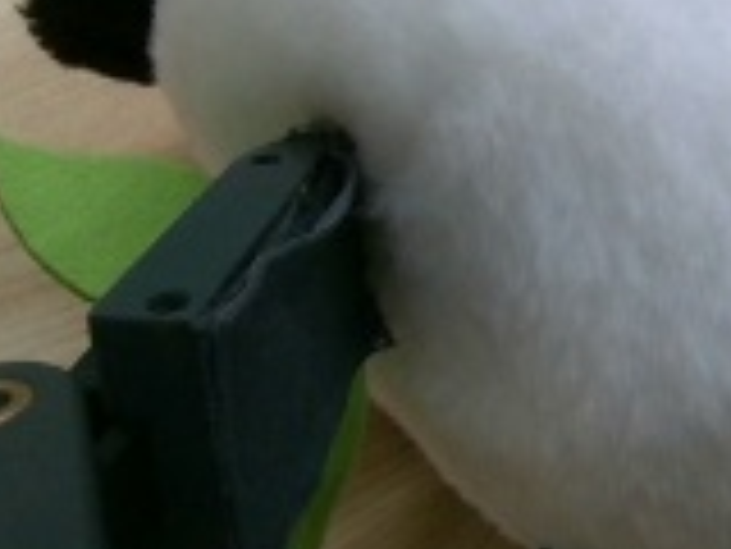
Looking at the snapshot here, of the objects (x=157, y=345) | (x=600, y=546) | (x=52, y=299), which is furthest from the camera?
(x=52, y=299)

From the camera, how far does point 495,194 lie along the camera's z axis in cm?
8.6

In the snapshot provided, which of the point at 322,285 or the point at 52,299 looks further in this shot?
the point at 52,299

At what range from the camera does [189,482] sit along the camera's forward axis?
2.97 inches

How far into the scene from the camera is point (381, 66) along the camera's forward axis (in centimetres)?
9.1

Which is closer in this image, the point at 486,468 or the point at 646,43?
the point at 646,43

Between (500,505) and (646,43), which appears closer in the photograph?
(646,43)

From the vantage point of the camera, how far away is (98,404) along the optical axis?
77 millimetres

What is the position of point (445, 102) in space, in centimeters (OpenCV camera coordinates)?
(0.7, -1.5, 8.7)

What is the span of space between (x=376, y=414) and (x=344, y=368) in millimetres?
65

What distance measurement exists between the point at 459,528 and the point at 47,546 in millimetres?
98

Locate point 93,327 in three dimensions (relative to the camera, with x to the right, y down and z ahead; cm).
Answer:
(-1.8, 0.3, 7.3)

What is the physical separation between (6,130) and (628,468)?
0.126 meters

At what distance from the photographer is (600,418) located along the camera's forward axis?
0.285 ft

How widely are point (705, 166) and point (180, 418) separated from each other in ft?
0.144

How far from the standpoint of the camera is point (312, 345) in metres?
0.087

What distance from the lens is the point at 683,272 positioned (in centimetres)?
8.0

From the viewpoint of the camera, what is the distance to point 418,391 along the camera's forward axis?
4.01 inches

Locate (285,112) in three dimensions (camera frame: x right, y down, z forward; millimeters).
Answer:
(-8, -17, 103)

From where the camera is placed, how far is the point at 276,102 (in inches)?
4.09

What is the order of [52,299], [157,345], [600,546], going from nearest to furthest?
[157,345] < [600,546] < [52,299]

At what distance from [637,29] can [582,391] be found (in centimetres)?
3.2

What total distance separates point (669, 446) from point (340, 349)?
1.21 inches
